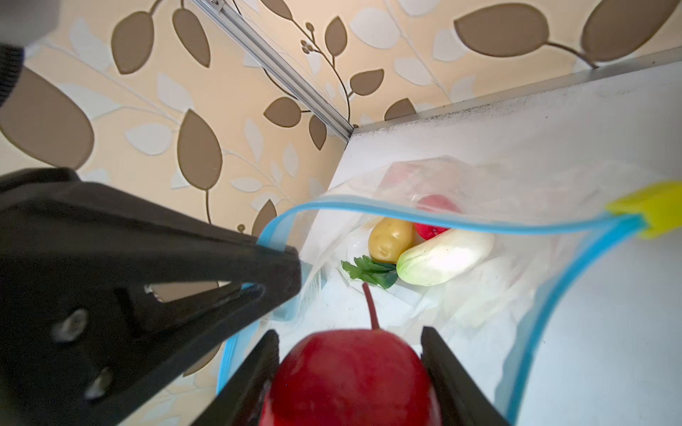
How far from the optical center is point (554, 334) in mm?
222

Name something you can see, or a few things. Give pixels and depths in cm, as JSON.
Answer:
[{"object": "red apple", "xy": [350, 379], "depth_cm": 6.8}]

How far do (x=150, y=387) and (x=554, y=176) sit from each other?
14.58 inches

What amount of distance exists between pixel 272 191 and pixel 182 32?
345mm

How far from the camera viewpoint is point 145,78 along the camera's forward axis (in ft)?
1.450

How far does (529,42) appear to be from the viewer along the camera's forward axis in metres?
0.317

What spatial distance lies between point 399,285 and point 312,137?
0.462 metres

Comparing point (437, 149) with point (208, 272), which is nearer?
point (208, 272)

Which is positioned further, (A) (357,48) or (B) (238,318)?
(A) (357,48)

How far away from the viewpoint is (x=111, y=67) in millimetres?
414

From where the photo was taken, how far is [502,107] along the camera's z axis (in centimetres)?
36.2

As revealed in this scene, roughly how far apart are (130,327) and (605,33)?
1.574 ft

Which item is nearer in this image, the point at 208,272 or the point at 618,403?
the point at 208,272

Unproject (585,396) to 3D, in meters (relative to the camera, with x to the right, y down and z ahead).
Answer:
(0.193, 0.146, 0.195)

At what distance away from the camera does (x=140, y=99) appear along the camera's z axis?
440mm

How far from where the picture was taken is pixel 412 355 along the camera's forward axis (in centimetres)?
7.9

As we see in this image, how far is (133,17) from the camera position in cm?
42.6

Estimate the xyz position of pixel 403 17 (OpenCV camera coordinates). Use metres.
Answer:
(0.081, -0.267, 0.359)
